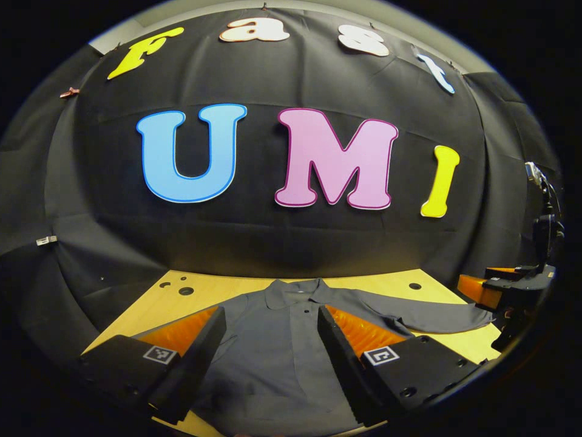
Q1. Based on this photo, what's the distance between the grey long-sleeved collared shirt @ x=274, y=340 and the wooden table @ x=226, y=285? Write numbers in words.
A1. Thirteen inches

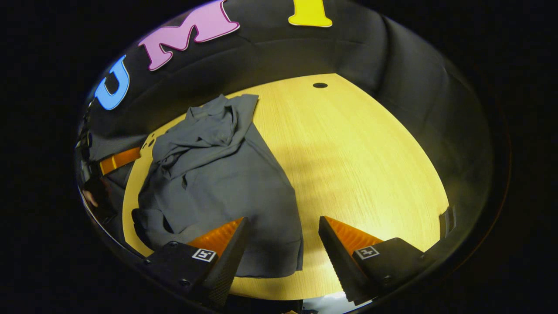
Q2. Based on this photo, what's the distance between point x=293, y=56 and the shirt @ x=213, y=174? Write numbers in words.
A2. Twenty-two inches

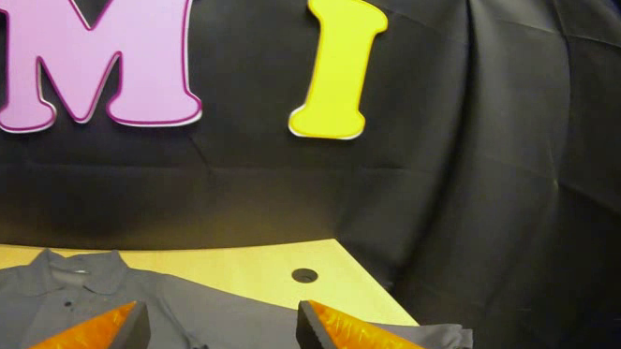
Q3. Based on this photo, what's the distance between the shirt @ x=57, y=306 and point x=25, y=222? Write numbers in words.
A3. Nine inches

